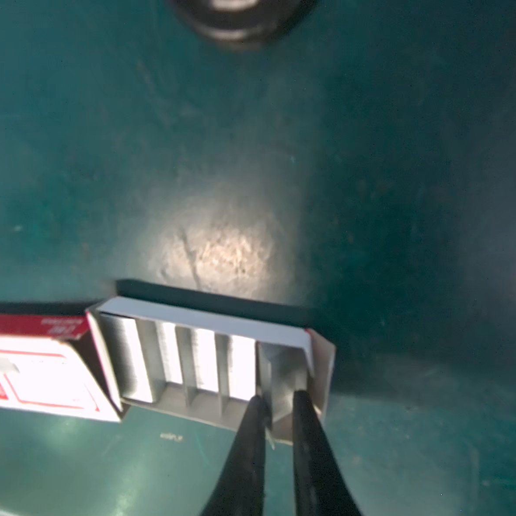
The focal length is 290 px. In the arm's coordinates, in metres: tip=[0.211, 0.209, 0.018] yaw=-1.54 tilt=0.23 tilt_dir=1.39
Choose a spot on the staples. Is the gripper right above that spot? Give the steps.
Staples: pixel (203, 363)
Spot straight below the gripper: (270, 408)
Error right in the image ≈ -0.024 m
Error up in the image ≈ 0.009 m
Image right, in the arm's axes = (cos(yaw), sin(yaw)) = (cos(-1.54), sin(-1.54)) = (0.031, -1.000)
Image up, in the arm's axes = (-sin(yaw), cos(yaw)) = (1.000, 0.031)
Move = error right * image right + error up * image up = -0.024 * (0.031, -1.000) + 0.009 * (1.000, 0.031) = (0.008, 0.024) m
Goal = tip + move = (0.211, 0.209) + (0.008, 0.024) = (0.219, 0.233) m
Length of the move = sqrt(0.008^2 + 0.024^2) = 0.025 m
Lined up (within 0.02 m)? 0.025 >= 0.02, so no
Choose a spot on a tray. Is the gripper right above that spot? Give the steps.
Tray: pixel (206, 318)
Spot straight below the gripper: (270, 408)
Error right in the image ≈ -0.022 m
Error up in the image ≈ 0.026 m
Image right, in the arm's axes = (cos(yaw), sin(yaw)) = (cos(-1.54), sin(-1.54)) = (0.031, -1.000)
Image up, in the arm's axes = (-sin(yaw), cos(yaw)) = (1.000, 0.031)
Move = error right * image right + error up * image up = -0.022 * (0.031, -1.000) + 0.026 * (1.000, 0.031) = (0.025, 0.023) m
Goal = tip + move = (0.211, 0.209) + (0.025, 0.023) = (0.236, 0.232) m
Length of the move = sqrt(0.025^2 + 0.023^2) = 0.034 m
Lined up (within 0.02 m)? 0.034 >= 0.02, so no
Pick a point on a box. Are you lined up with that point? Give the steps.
Box: pixel (33, 367)
Spot straight below the gripper: (270, 408)
Error right in the image ≈ -0.090 m
Error up in the image ≈ -0.001 m
Image right, in the arm's axes = (cos(yaw), sin(yaw)) = (cos(-1.54), sin(-1.54)) = (0.031, -1.000)
Image up, in the arm's axes = (-sin(yaw), cos(yaw)) = (1.000, 0.031)
Move = error right * image right + error up * image up = -0.090 * (0.031, -1.000) + (-0.001) * (1.000, 0.031) = (-0.004, 0.090) m
Goal = tip + move = (0.211, 0.209) + (-0.004, 0.090) = (0.207, 0.299) m
Length of the move = sqrt((-0.004)^2 + 0.090^2) = 0.090 m
Lined up (within 0.02 m)? 0.090 >= 0.02, so no
